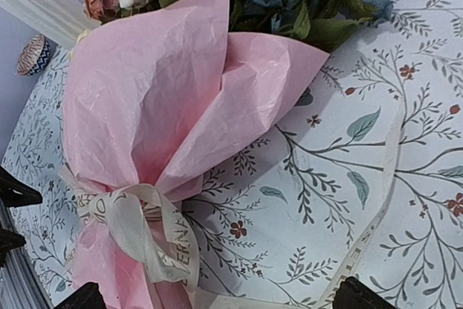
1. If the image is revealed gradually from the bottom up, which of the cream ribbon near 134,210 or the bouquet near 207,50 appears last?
The bouquet.
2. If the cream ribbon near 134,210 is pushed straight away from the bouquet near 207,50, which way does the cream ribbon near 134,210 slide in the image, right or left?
Left.
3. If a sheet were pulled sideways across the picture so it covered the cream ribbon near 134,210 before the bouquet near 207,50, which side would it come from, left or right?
Left.
